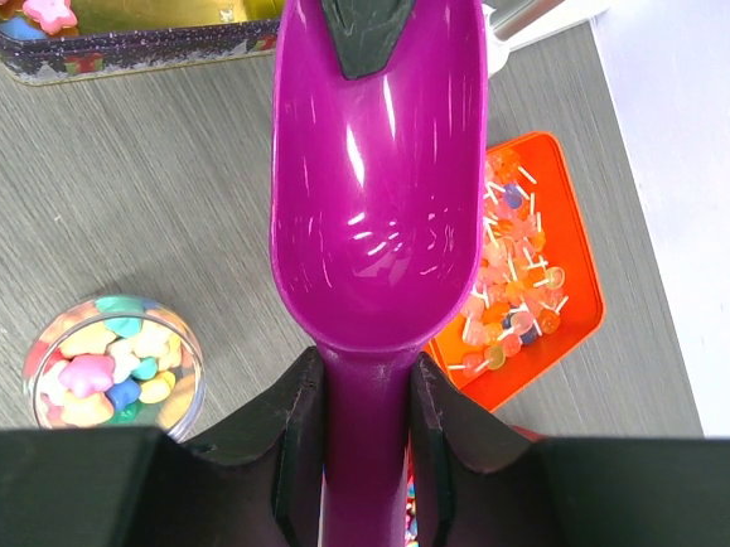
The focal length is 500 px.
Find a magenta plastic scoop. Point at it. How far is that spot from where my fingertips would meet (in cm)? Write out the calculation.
Where the fingertips would meet: pixel (369, 361), depth ≈ 14.9 cm
Magenta plastic scoop: pixel (378, 151), depth ≈ 14.5 cm
Ahead = object depth - fingertip depth = 14.5 - 14.9 = -0.4 cm
Right of the fingertips ≈ 0.3 cm
Down from the fingertips ≈ -6.2 cm
Total distance = √(ahead² + right² + down²) = √((-0.4)² + 0.3² + (-6.2)²) = 6.2 cm
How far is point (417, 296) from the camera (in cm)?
13.8
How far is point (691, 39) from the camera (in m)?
0.451
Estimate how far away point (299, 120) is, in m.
0.141
